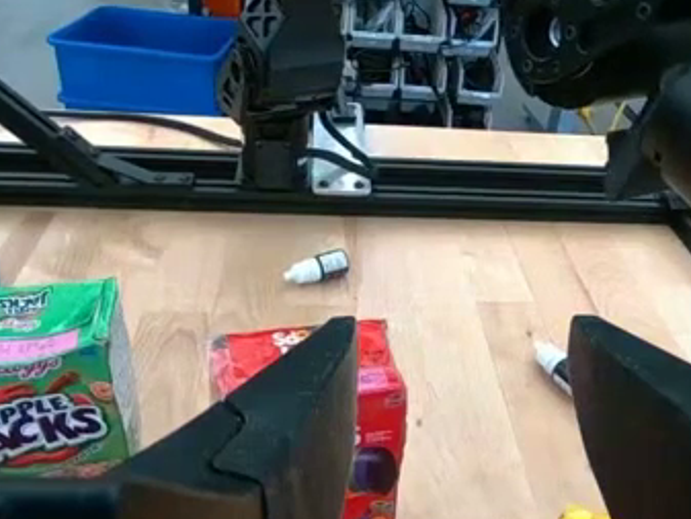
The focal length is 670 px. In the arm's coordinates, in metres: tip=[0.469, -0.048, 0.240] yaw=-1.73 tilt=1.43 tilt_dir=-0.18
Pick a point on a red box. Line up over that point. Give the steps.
Red box: at (380, 411)
Where the gripper would land: below the picture
Gap right in the picture ~ -0.006 m
Gap up in the picture ~ 0.106 m
Picture right, in the arm's axes = (cos(yaw), sin(yaw)) = (cos(-1.73), sin(-1.73)) = (-0.159, -0.987)
Picture up, in the arm's axes = (-sin(yaw), cos(yaw)) = (0.987, -0.159)
Move = gap right * picture right + gap up * picture up = -0.006 * (-0.159, -0.987) + 0.106 * (0.987, -0.159) = (0.106, -0.011) m
Target = tip + move = (0.469, -0.048) + (0.106, -0.011) = (0.575, -0.059) m
Length of the move = sqrt(0.106**2 + (-0.011)**2) = 0.107 m
Lined up already (within 0.02 m)? 0.107 >= 0.02, so no
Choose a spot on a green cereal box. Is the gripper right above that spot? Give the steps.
Green cereal box: at (15, 378)
Where the gripper would land: below the picture
Gap right in the picture ~ -0.151 m
Gap up in the picture ~ 0.114 m
Picture right, in the arm's axes = (cos(yaw), sin(yaw)) = (cos(-1.73), sin(-1.73)) = (-0.159, -0.987)
Picture up, in the arm's axes = (-sin(yaw), cos(yaw)) = (0.987, -0.159)
Move = gap right * picture right + gap up * picture up = -0.151 * (-0.159, -0.987) + 0.114 * (0.987, -0.159) = (0.137, 0.131) m
Target = tip + move = (0.469, -0.048) + (0.137, 0.131) = (0.606, 0.083) m
Length of the move = sqrt(0.137**2 + 0.131**2) = 0.190 m
Lined up (within 0.02 m)? 0.190 >= 0.02, so no
